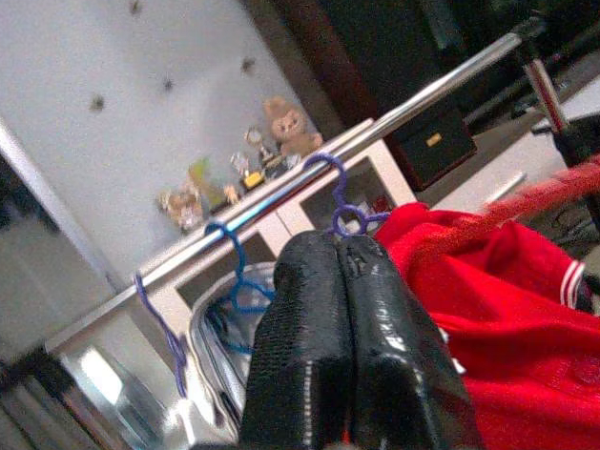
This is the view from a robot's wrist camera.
The distance between the lens and the rail at pixel [281, 194] is 0.434m.
The distance between the lens and the spot at [524, 56] is 0.573m.
The distance between the lens and the spot at [310, 277] is 0.069m.
The distance between the lens and the spot at [287, 249] is 0.082m.
The distance between the lens and the spot at [574, 143] is 0.595m.
The distance between the lens and the spot at [577, 284] is 0.347m.
Of the spot at [359, 365] and the spot at [232, 434], the one farther from the camera is the spot at [232, 434].
